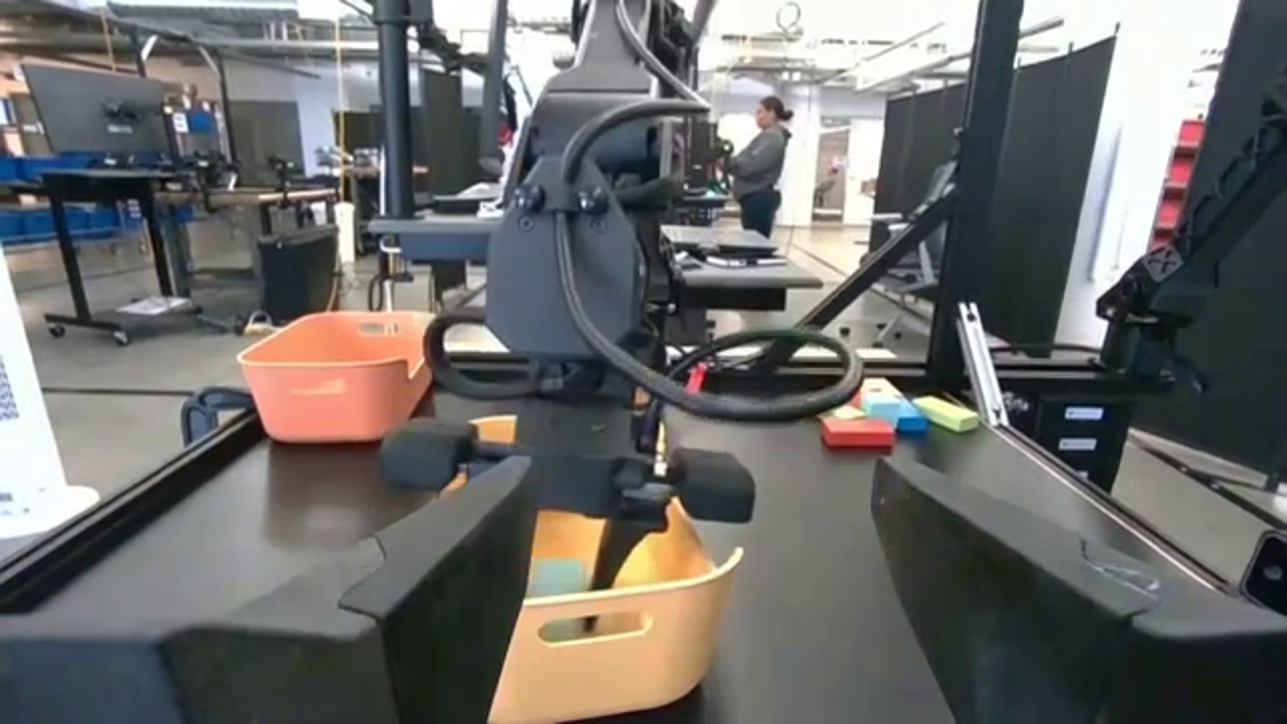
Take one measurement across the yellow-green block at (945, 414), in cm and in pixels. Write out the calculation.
Physical size ≈ 6.6 cm
Edge pixels: (913, 401), (973, 425)
Apparent size = √((973 - 913)² + (425 - 401)²) = 65 px
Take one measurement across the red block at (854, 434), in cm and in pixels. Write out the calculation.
Physical size ≈ 7.0 cm
Edge pixels: (823, 434), (893, 434)
Apparent size = 893 - 823 = 70 px
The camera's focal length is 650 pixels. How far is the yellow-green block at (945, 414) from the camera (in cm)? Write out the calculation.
Distance = focal length · physical size / apparent size = 650 · 6.6 / 65 = 66.0 cm
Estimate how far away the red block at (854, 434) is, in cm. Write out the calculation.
Distance = focal length · physical size / apparent size = 650 · 7.0 / 70 = 65.0 cm
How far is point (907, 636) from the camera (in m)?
0.366
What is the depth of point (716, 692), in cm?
32.2
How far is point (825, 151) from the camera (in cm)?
423.1
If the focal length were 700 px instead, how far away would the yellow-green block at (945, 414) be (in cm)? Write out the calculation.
Distance = focal length · physical size / apparent size = 700 · 6.6 / 65 = 71.1 cm
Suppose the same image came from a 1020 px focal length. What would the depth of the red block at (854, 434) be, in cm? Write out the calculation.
Distance = focal length · physical size / apparent size = 1020 · 7.0 / 70 = 102.0 cm
